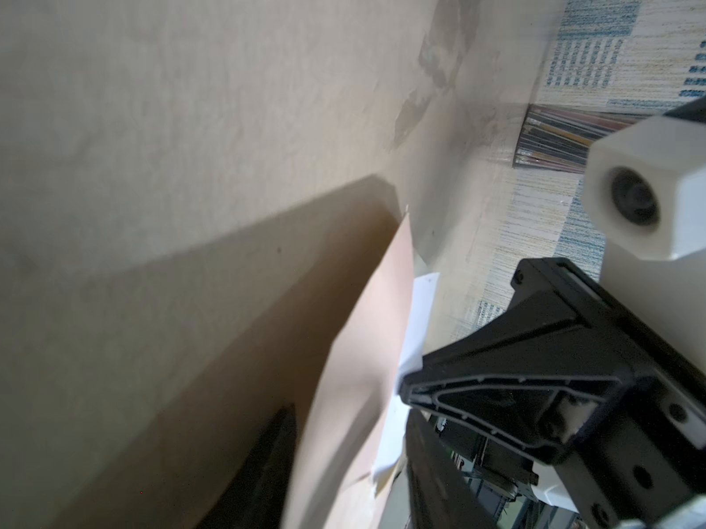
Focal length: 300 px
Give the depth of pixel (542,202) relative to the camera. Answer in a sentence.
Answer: It's roughly 59.6 cm from the lens.
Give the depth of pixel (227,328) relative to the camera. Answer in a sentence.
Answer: It's roughly 6.6 cm from the lens.
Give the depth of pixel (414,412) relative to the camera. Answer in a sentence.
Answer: It's roughly 8.9 cm from the lens.
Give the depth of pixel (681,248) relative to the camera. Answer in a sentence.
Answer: It's roughly 8.6 cm from the lens.
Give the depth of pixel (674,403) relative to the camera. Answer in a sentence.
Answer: It's roughly 10.9 cm from the lens.
